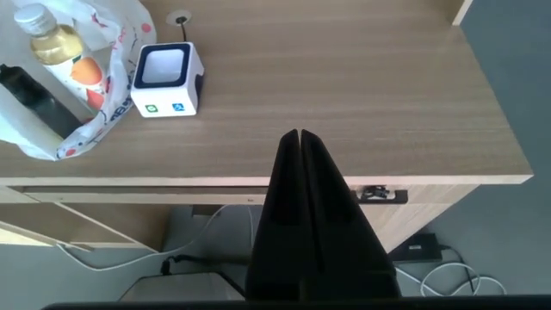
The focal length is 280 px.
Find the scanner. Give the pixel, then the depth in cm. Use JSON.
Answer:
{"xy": [164, 79], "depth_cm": 44.9}

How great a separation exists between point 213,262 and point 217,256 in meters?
0.023

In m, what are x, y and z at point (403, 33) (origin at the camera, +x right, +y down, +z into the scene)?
(0.259, -0.243, 0.559)

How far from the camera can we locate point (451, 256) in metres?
1.033

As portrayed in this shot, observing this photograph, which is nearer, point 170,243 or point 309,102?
point 309,102

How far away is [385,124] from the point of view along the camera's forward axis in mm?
451

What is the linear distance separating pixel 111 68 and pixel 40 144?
0.497 ft

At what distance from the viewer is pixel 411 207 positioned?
1.808 feet

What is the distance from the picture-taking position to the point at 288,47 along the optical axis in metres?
0.557

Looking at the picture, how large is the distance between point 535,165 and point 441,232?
1.769 feet

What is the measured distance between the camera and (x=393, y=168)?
16.19 inches

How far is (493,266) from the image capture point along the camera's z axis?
3.306ft

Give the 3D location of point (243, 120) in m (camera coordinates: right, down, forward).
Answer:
(-0.051, -0.056, 0.468)

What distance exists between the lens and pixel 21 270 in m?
1.044

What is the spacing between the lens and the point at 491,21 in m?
1.692

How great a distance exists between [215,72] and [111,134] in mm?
212

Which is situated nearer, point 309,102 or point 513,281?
point 309,102

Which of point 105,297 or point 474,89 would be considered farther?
point 105,297
